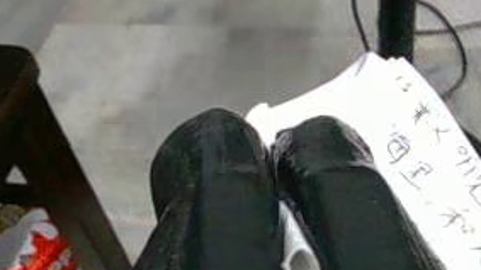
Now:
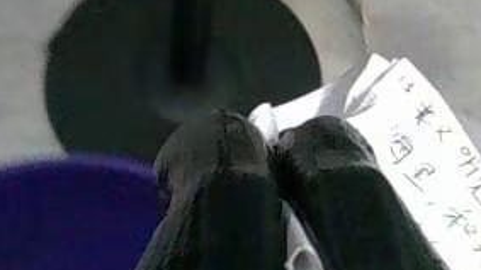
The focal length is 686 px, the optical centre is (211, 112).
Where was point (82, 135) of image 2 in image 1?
hidden
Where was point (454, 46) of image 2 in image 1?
out of view
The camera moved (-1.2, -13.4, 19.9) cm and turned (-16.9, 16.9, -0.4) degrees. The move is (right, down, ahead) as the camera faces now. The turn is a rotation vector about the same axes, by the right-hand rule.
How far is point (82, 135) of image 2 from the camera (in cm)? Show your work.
In image 1: hidden, so can't triangulate
Depth by eye ~ 70.2 cm
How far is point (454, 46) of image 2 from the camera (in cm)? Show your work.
In image 1: out of view, so can't triangulate
Depth by eye ~ 81.3 cm
